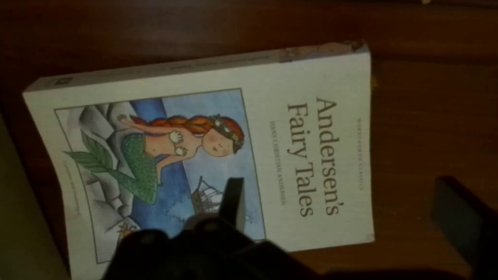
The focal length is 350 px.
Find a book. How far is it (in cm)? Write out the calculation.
Location: (156, 129)
Opposite edges: (59, 181), (369, 143)
Span in the image = sqrt((369 - 59)**2 + (181 - 143)**2) = 312 px
Physical span ~ 19.9 cm
Distance from the camera = focal length * physical span / span in the image = 350 * 19.9 / 312 = 22.3 cm
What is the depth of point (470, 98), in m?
0.226
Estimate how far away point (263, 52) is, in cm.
20.9
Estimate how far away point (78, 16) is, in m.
0.203
